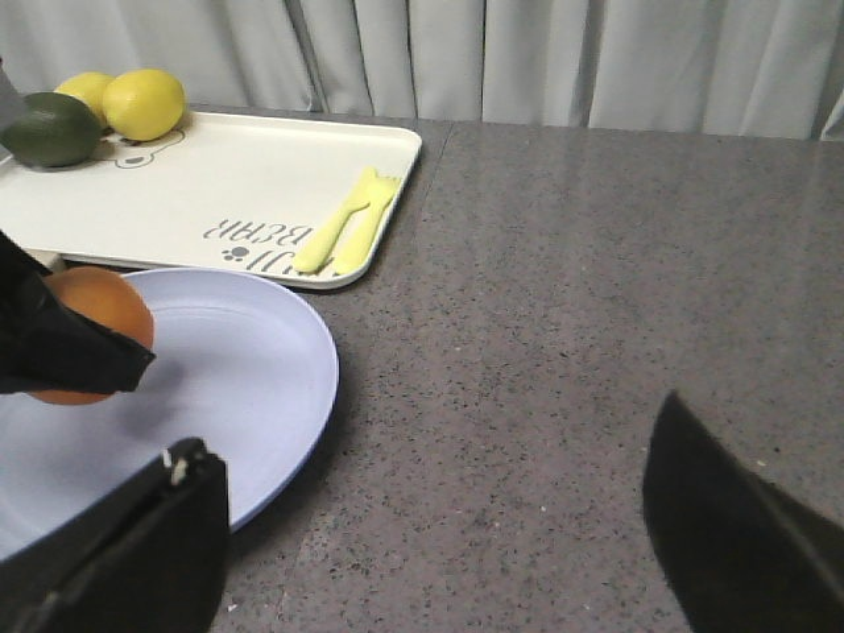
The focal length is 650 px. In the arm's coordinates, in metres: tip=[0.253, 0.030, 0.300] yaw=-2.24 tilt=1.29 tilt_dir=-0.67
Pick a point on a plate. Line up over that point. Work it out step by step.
Plate: at (249, 383)
Spot straight below the gripper: below the picture
Error right in the picture ≈ -0.113 m
Error up in the picture ≈ 0.213 m
Picture right, in the arm's axes = (cos(yaw), sin(yaw)) = (cos(-2.24), sin(-2.24)) = (-0.620, -0.784)
Picture up, in the arm's axes = (-sin(yaw), cos(yaw)) = (0.784, -0.620)
Move = error right × picture right + error up × picture up = -0.113 × (-0.620, -0.784) + 0.213 × (0.784, -0.620) = (0.237, -0.043) m
Target = tip + move = (0.253, 0.030) + (0.237, -0.043) = (0.490, -0.013) m
Length of the move = √(0.237² + (-0.043)²) = 0.241 m
Lined up before the move (within 0.02 m)? 0.241 ≥ 0.02, so no
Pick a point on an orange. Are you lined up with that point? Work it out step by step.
Orange: at (116, 301)
Spot straight below the gripper: below the picture
Error right in the picture ≈ -0.165 m
Error up in the picture ≈ 0.202 m
Picture right, in the arm's axes = (cos(yaw), sin(yaw)) = (cos(-2.24), sin(-2.24)) = (-0.620, -0.784)
Picture up, in the arm's axes = (-sin(yaw), cos(yaw)) = (0.784, -0.620)
Move = error right × picture right + error up × picture up = -0.165 × (-0.620, -0.784) + 0.202 × (0.784, -0.620) = (0.261, 0.004) m
Target = tip + move = (0.253, 0.030) + (0.261, 0.004) = (0.514, 0.034) m
Length of the move = √(0.261² + 0.004²) = 0.261 m
Lined up (within 0.02 m)? 0.261 ≥ 0.02, so no
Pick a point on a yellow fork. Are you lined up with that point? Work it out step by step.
Yellow fork: at (344, 218)
Spot straight below the gripper: below the picture
Error right in the picture ≈ -0.070 m
Error up in the picture ≈ 0.398 m
Picture right, in the arm's axes = (cos(yaw), sin(yaw)) = (cos(-2.24), sin(-2.24)) = (-0.620, -0.784)
Picture up, in the arm's axes = (-sin(yaw), cos(yaw)) = (0.784, -0.620)
Move = error right × picture right + error up × picture up = -0.070 × (-0.620, -0.784) + 0.398 × (0.784, -0.620) = (0.355, -0.192) m
Target = tip + move = (0.253, 0.030) + (0.355, -0.192) = (0.608, -0.162) m
Length of the move = √(0.355² + (-0.192)²) = 0.404 m
Lined up (within 0.02 m)? 0.404 ≥ 0.02, so no
